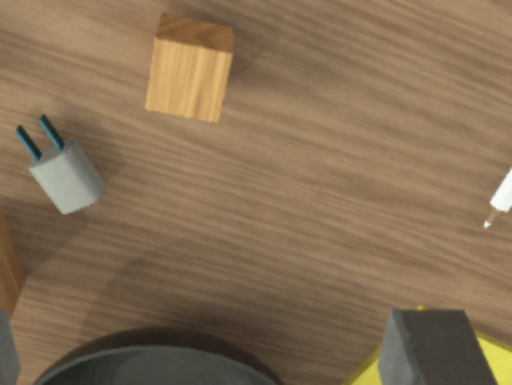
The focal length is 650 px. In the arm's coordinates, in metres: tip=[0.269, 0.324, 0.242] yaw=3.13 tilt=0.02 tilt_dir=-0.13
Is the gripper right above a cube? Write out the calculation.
Cube: pixel (189, 68)
Going straight down, the gripper lands at: (212, 73)
Error right in the picture ≈ -0.009 m
Error up in the picture ≈ 0.002 m
Picture right, in the arm's axes = (cos(yaw), sin(yaw)) = (cos(3.13), sin(3.13)) = (-1.000, 0.012)
Picture up, in the arm's axes = (-sin(yaw), cos(yaw)) = (-0.012, -1.000)
Move = error right × picture right + error up × picture up = -0.009 × (-1.000, 0.012) + 0.002 × (-0.012, -1.000) = (0.009, -0.002) m
Goal = tip + move = (0.269, 0.324) + (0.009, -0.002) = (0.278, 0.322) m
Distance to move = √(0.009² + (-0.002)²) = 0.009 m
Lined up (within 0.02 m)? 0.009 < 0.02, so yes
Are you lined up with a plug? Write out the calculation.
Plug: pixel (64, 169)
Going straight down, the gripper lands at: (212, 73)
Error right in the picture ≈ -0.067 m
Error up in the picture ≈ -0.053 m
Picture right, in the arm's axes = (cos(yaw), sin(yaw)) = (cos(3.13), sin(3.13)) = (-1.000, 0.012)
Picture up, in the arm's axes = (-sin(yaw), cos(yaw)) = (-0.012, -1.000)
Move = error right × picture right + error up × picture up = -0.067 × (-1.000, 0.012) + (-0.053) × (-0.012, -1.000) = (0.068, 0.052) m
Goal = tip + move = (0.269, 0.324) + (0.068, 0.052) = (0.337, 0.376) m
Distance to move = √(0.068² + 0.052²) = 0.086 m
Lined up (within 0.02 m)? 0.086 ≥ 0.02, so no
